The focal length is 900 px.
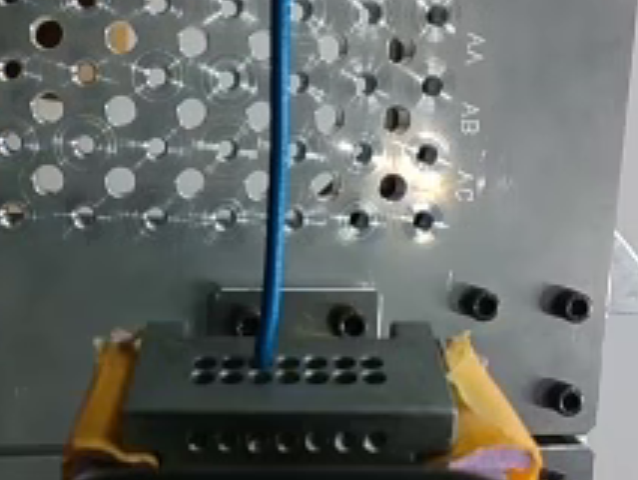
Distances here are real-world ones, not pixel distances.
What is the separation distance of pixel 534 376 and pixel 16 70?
7.14 inches

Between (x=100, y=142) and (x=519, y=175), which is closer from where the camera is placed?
(x=100, y=142)

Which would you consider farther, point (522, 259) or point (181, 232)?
point (522, 259)

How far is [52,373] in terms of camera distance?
258 millimetres

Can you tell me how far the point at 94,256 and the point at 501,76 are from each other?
0.429 ft

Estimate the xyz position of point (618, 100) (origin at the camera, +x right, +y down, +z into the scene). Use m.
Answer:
(0.090, -0.042, 0.280)

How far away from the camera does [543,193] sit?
11.02 inches

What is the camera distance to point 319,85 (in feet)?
0.853

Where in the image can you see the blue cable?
(280, 88)

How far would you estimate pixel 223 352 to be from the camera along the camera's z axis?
0.381 ft

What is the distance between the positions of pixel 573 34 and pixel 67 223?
158 millimetres

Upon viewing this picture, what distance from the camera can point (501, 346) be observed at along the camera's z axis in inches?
11.22

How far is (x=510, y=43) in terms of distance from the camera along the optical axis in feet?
0.886

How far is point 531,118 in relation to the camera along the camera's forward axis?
275mm

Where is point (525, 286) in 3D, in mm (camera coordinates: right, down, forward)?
(64, 14, 284)

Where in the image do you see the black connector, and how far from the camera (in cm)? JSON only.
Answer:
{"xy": [292, 382], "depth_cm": 11.1}

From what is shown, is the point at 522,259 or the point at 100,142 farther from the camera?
the point at 522,259

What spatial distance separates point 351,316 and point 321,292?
11 mm

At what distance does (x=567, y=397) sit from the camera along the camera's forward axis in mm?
291
